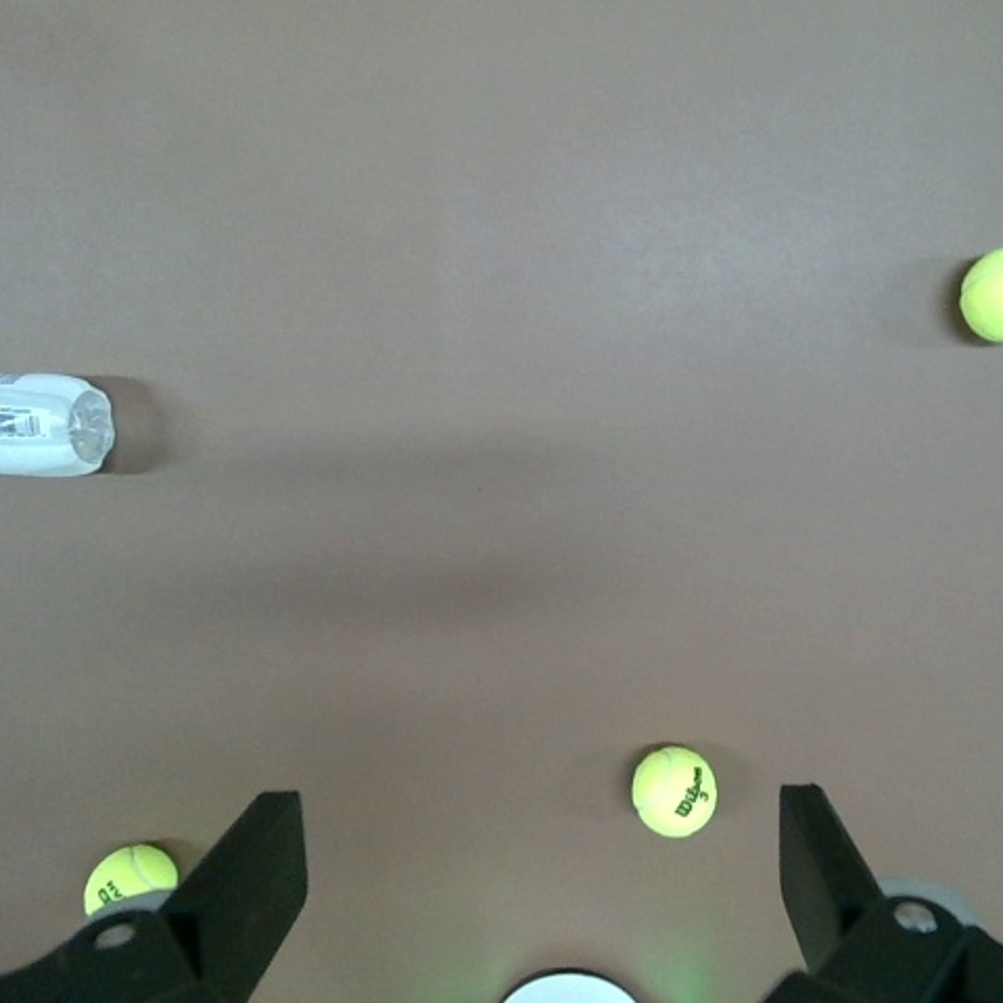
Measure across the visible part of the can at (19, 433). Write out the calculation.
Real size ≈ 6.9 cm
Edge pixels: (18, 474), (21, 374)
Size in pixels = √((21 − 18)² + (474 − 374)²) = 100 px
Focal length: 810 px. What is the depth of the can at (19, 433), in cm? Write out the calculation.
Depth = focal length × real size / size in pixels = 810 × 6.9 / 100 = 55.9 cm
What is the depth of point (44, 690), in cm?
66.8
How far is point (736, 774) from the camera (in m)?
0.68
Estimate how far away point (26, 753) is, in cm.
67.9
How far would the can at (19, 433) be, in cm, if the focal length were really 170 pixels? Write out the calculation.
Depth = focal length × real size / size in pixels = 170 × 6.9 / 100 = 11.7 cm
